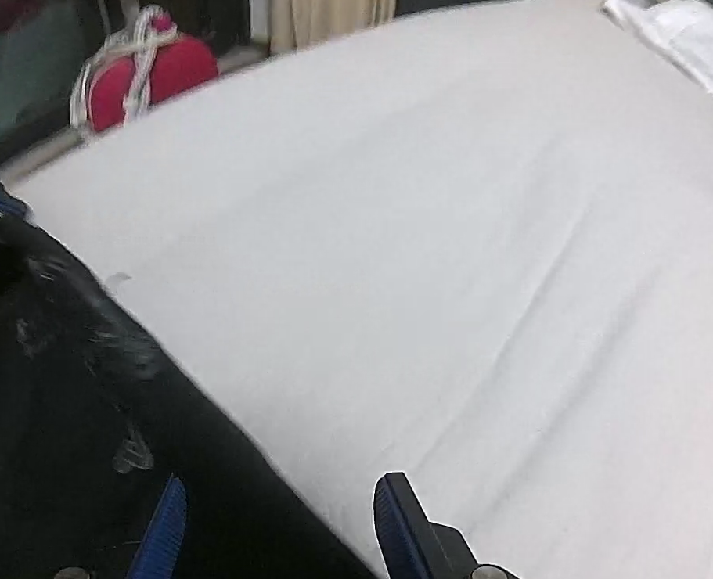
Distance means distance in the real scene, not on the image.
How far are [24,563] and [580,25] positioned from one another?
95.8 centimetres

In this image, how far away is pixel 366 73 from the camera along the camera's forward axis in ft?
1.43

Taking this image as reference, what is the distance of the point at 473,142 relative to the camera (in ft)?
1.25

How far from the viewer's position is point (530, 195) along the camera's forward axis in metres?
0.35

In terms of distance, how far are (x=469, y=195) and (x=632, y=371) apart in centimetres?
16.2

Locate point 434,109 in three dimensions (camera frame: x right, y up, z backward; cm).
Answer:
(7.2, 15.9, -40.7)

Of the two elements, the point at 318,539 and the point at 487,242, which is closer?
the point at 318,539

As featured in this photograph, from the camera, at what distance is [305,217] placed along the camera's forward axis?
0.994ft

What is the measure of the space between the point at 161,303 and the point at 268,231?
0.259 ft

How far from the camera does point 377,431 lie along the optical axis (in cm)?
22.2

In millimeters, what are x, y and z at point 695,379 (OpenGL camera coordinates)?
(237, -48, -271)

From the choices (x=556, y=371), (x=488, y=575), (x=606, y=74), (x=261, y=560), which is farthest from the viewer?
(x=606, y=74)

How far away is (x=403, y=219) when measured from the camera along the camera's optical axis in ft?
1.02

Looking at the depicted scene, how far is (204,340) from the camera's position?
24.0 centimetres

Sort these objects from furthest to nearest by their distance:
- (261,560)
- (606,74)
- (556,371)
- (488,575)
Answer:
(606,74)
(556,371)
(261,560)
(488,575)

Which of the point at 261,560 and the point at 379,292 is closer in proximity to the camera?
the point at 261,560

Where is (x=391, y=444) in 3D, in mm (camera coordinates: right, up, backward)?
(18, -71, -220)

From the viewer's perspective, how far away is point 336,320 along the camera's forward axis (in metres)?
0.26

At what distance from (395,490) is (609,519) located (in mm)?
177

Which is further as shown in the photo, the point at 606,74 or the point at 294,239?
the point at 606,74

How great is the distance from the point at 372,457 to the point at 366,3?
1308 millimetres

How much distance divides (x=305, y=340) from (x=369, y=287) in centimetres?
5.1

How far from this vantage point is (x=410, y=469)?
0.21 m
